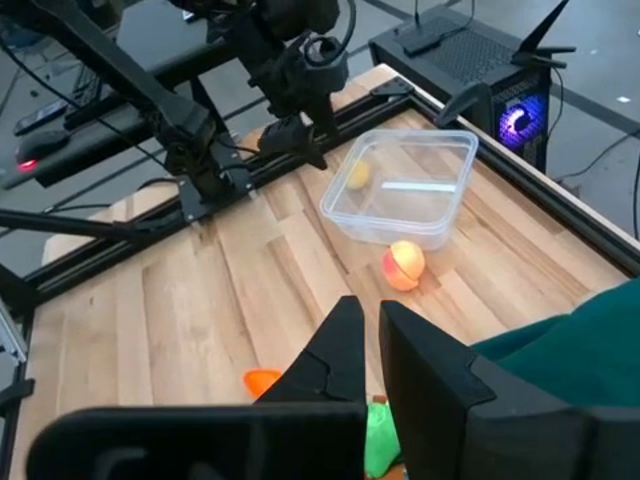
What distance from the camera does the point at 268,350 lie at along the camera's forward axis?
1.703ft

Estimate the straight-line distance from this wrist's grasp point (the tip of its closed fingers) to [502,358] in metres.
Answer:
0.358

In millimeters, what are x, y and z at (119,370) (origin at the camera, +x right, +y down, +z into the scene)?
(-268, 173, 572)

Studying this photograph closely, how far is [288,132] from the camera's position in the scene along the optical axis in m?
0.507

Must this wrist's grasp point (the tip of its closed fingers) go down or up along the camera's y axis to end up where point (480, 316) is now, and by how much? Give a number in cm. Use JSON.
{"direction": "down", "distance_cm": 6.3}

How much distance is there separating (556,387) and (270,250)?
40.2 cm

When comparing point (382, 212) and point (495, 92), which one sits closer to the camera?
point (382, 212)

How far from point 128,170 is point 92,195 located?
237 mm

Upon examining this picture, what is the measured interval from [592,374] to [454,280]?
0.585ft

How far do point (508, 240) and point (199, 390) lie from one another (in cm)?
40.9

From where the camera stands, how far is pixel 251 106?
2634mm

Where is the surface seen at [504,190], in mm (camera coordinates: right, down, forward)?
(242, -65, 563)

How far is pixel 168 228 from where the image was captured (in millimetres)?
725

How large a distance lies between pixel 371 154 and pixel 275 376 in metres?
0.354

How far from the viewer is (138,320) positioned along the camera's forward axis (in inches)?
24.56

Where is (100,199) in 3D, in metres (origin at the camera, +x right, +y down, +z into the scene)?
(-1.183, -0.219, 2.319)

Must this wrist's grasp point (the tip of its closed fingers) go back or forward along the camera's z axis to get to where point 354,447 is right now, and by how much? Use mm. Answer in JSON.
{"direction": "back", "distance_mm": 73}

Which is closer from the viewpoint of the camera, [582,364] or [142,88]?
[582,364]

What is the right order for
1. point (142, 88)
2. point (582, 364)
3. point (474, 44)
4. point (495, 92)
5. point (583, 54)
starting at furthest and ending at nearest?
point (583, 54) > point (474, 44) > point (495, 92) > point (142, 88) > point (582, 364)

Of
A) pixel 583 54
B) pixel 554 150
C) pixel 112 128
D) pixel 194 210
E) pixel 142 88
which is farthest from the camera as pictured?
pixel 583 54

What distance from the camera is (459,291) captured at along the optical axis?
0.489 meters

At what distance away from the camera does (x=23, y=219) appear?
0.629m

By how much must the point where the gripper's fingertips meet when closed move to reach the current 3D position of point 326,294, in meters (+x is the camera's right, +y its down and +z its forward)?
(-0.003, 0.049, 0.437)

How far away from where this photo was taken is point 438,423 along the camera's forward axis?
65mm

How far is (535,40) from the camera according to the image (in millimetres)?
988

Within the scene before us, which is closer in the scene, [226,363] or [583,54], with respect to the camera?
[226,363]

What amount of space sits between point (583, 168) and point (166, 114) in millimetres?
1597
